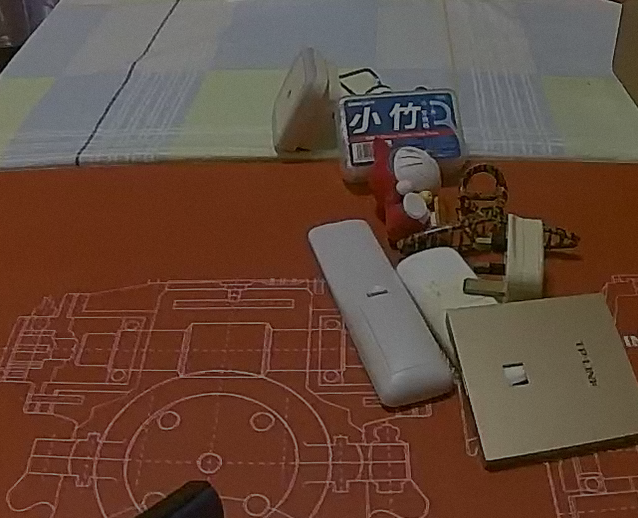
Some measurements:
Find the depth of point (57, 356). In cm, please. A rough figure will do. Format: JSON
{"estimate_cm": 40}

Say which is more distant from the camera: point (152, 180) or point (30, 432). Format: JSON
{"estimate": "point (152, 180)"}

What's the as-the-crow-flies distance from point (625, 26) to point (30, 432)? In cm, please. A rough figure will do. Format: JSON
{"estimate_cm": 56}

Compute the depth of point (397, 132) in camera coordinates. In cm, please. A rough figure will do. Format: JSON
{"estimate_cm": 49}

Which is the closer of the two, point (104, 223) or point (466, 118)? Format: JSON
{"estimate": "point (104, 223)"}

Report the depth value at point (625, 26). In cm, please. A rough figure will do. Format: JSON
{"estimate_cm": 59}

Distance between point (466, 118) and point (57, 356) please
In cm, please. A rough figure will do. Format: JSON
{"estimate_cm": 35}

